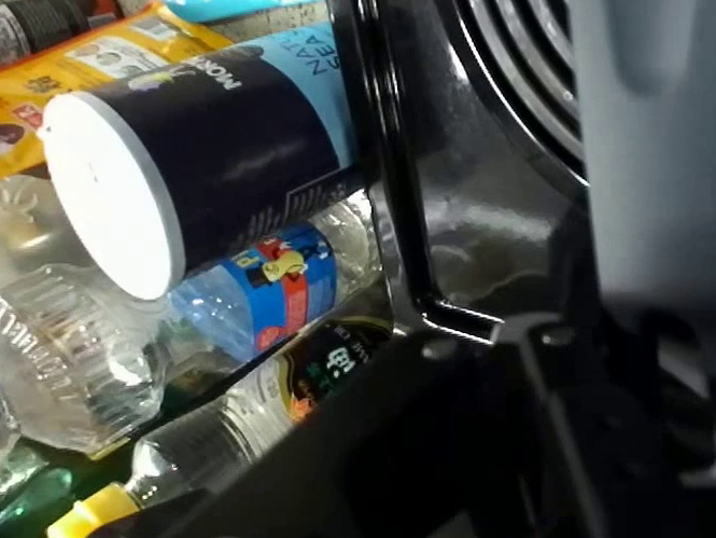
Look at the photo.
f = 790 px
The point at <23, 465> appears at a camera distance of 49.8 cm.
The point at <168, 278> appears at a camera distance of 33.0 cm.
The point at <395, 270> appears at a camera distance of 36.0 cm.
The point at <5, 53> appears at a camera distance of 49.7 cm.
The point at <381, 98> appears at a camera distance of 32.2 cm.
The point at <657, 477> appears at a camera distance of 8.4 cm.
